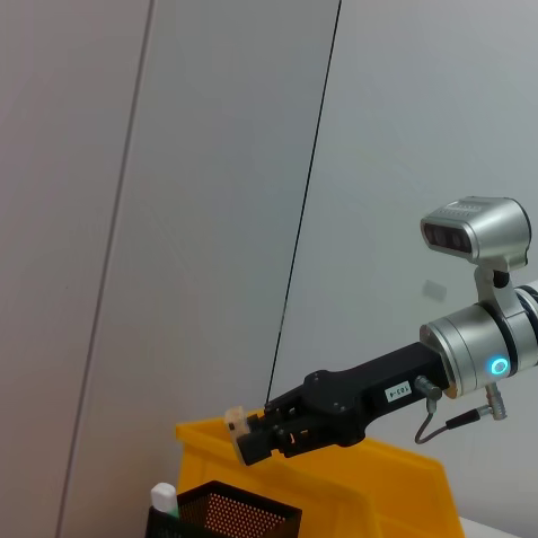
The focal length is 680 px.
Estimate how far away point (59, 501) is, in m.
0.53
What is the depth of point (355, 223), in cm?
90.0
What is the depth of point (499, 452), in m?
0.84
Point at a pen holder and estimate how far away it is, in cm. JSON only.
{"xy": [217, 512], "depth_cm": 47.4}
